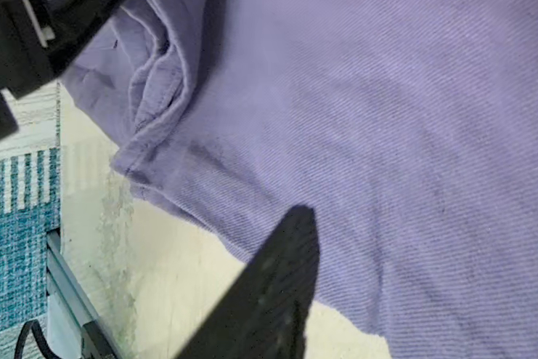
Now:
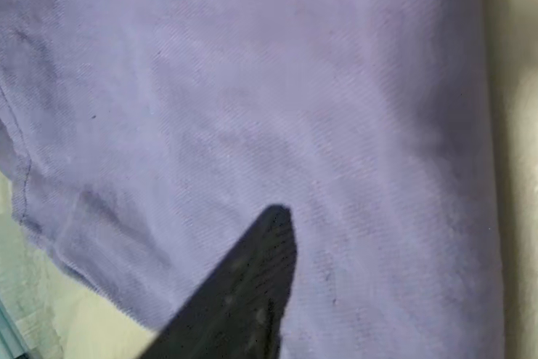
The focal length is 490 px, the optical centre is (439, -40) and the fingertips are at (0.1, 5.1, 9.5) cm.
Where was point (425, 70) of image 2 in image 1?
out of view
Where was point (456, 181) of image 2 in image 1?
out of view
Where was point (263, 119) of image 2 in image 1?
[377, 65]
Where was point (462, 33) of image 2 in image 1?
out of view
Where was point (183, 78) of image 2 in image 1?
[298, 36]
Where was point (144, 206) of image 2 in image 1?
[251, 153]
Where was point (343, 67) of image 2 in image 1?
[463, 8]
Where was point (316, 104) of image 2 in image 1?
[432, 44]
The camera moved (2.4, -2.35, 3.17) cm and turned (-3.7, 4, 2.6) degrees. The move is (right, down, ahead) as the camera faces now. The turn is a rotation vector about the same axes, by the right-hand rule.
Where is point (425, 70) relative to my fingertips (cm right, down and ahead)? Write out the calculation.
Same point in image 1: out of view, so can't triangulate
Depth by eye ≈ 12.3 cm
Right of the camera ≈ -0.3 cm
Down from the camera ≈ 2.6 cm
From the fingertips = (right, down, depth) - fingertips = (-0.3, 2.6, 12.3) - (0.1, 5.1, 9.5) = (-0.4, -2.5, 2.8) cm
Between the fingers? no
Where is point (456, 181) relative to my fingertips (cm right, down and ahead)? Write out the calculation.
Same point in image 1: out of view, so can't triangulate
Depth by eye ≈ 12.1 cm
Right of the camera ≈ 0.4 cm
Down from the camera ≈ 5.1 cm
From the fingertips = (right, down, depth) - fingertips = (0.4, 5.1, 12.1) - (0.1, 5.1, 9.5) = (0.3, 0.0, 2.6) cm
Between the fingers? no
